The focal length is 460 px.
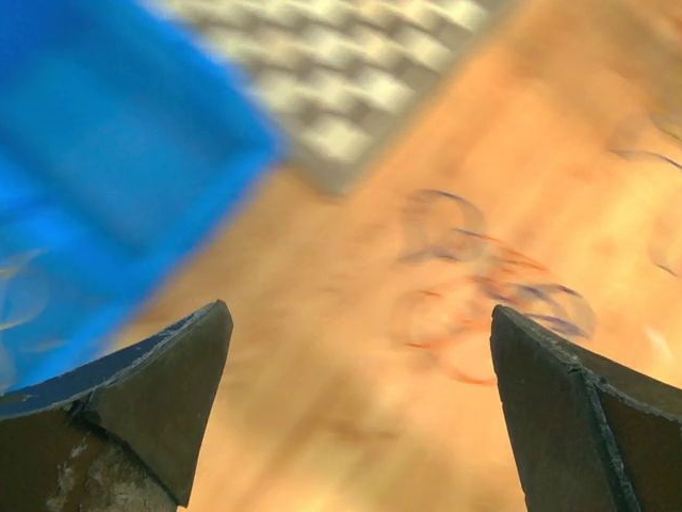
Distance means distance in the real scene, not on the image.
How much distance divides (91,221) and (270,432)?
225mm

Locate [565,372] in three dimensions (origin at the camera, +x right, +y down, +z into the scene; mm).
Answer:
(47, 24, 93)

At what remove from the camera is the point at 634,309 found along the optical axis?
0.41 meters

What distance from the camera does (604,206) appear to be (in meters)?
0.42

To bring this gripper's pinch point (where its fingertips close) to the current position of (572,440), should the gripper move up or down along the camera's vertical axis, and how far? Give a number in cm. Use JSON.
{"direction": "down", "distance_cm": 1.8}

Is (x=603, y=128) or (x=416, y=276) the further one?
(x=603, y=128)

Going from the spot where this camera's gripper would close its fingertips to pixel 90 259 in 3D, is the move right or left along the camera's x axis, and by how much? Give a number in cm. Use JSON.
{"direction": "left", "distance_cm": 16.0}

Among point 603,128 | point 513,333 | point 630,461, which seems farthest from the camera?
point 603,128

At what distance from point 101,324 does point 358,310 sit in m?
0.19

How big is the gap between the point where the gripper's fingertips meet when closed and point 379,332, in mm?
244

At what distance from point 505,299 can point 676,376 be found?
172 millimetres

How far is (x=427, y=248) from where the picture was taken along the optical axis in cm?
40.5

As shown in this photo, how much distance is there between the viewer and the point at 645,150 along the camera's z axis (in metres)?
0.44

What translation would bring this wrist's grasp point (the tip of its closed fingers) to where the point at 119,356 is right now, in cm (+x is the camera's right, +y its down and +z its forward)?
(-5.2, 0.2, -5.1)

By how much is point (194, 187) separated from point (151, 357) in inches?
12.69

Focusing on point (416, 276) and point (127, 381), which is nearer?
point (127, 381)

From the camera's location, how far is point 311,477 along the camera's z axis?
361 mm

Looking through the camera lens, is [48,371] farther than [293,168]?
No

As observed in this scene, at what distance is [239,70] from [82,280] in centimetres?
21.6

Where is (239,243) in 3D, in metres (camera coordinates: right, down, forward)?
(-0.085, -0.010, 0.394)

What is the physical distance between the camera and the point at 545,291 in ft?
1.33

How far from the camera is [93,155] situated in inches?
15.58

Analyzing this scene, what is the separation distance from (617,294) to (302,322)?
287 mm

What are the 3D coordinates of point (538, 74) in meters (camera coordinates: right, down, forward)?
(0.197, -0.181, 0.449)

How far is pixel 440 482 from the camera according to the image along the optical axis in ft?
1.20

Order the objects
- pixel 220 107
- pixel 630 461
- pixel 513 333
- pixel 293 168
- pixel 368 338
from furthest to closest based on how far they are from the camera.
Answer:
pixel 293 168 > pixel 368 338 > pixel 220 107 > pixel 513 333 > pixel 630 461

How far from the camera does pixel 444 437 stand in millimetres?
373
